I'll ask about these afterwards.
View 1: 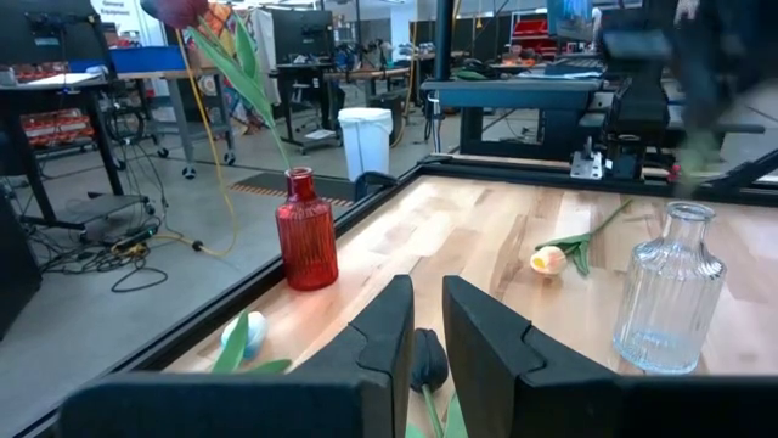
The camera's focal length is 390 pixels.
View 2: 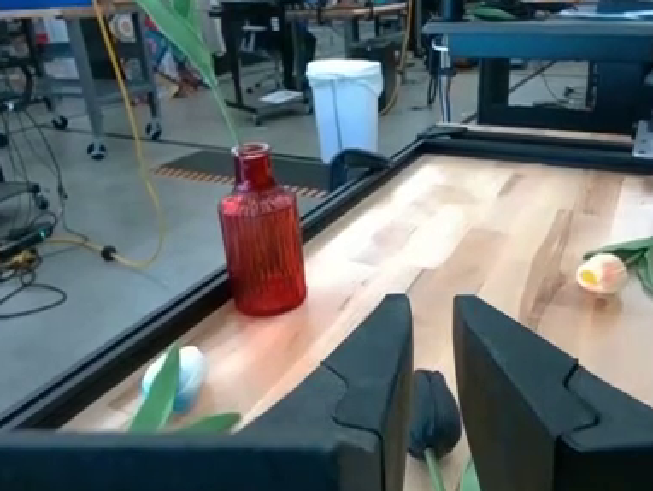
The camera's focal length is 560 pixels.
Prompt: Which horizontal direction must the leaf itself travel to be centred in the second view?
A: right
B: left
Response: A

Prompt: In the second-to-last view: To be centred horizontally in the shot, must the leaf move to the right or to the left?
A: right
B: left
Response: A

